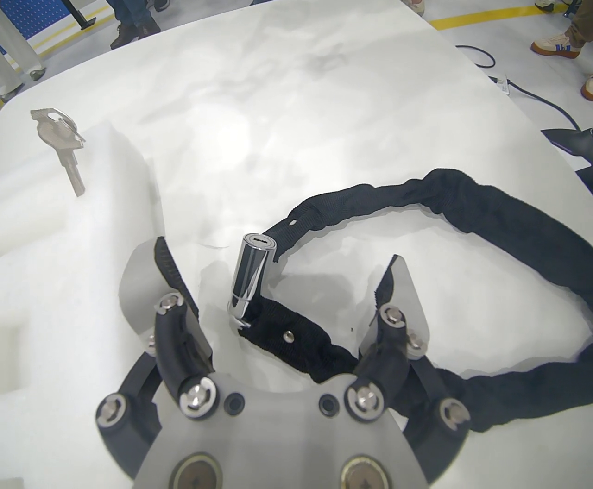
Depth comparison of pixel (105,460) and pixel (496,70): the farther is pixel (496,70).
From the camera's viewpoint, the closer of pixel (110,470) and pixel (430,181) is pixel (110,470).
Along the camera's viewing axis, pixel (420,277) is 15 centimeters out.
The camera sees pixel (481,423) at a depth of 11 centimeters.
